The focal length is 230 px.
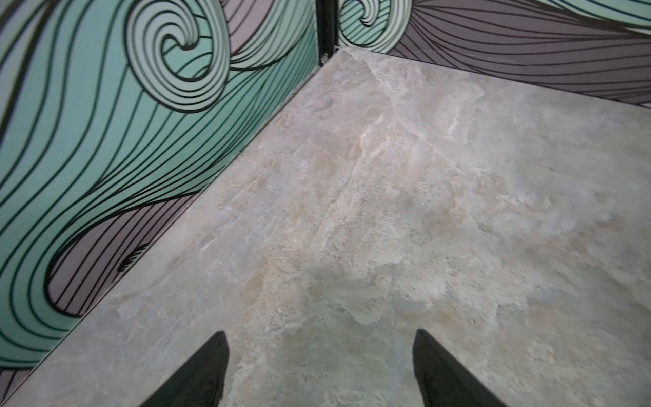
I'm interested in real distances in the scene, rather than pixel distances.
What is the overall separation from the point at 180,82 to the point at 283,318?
235 millimetres

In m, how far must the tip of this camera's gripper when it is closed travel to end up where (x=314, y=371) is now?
0.07

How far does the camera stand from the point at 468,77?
312 millimetres

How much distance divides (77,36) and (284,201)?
0.18 m

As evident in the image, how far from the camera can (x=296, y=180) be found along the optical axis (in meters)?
0.24

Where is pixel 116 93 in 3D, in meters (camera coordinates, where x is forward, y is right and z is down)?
(0.190, -0.170, -0.090)

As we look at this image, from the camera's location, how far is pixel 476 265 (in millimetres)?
179

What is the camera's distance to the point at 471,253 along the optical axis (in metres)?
0.18

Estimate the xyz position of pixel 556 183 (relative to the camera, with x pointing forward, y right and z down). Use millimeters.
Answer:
(214, 221, -23)

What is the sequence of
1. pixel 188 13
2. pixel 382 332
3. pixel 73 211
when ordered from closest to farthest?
pixel 382 332 < pixel 73 211 < pixel 188 13

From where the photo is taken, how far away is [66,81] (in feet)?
0.54

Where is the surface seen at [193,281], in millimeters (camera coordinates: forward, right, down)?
(187, -104, 55)

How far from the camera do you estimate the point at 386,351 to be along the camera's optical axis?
153mm

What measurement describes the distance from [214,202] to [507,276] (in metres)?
0.26

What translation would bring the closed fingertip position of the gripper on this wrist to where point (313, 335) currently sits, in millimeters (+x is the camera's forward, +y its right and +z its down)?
(67, -5, 32)

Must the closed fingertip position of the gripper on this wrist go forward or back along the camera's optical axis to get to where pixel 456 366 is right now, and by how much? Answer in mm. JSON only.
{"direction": "back", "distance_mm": 23}

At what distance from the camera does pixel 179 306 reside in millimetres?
177

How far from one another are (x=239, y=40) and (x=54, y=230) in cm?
25.2

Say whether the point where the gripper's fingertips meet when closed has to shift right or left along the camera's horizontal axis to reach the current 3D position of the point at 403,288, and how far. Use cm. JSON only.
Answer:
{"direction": "right", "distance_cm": 6.4}

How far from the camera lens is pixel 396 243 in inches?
7.61

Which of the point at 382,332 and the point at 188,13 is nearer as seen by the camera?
the point at 382,332

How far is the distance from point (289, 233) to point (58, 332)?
0.23 metres

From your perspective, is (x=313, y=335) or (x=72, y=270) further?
(x=72, y=270)

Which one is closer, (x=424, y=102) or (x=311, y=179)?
(x=311, y=179)

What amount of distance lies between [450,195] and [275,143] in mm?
191

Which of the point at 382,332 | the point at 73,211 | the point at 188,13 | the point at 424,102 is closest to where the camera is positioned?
the point at 382,332

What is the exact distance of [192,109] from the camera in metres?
0.25
